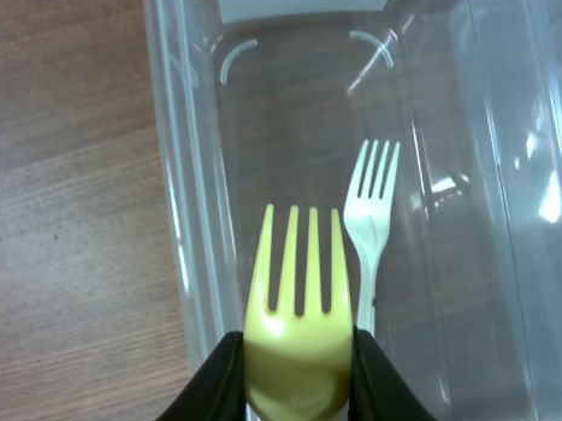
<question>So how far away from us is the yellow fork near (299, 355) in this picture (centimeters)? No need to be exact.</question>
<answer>9 cm.</answer>
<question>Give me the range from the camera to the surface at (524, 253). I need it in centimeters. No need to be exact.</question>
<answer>23 cm.</answer>
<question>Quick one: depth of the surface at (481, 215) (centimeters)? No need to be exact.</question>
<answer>23 cm.</answer>
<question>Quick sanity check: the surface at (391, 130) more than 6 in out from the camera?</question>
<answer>Yes.</answer>
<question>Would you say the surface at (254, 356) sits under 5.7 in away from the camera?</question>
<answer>Yes.</answer>
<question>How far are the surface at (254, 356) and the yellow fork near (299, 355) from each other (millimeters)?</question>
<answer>10 mm.</answer>
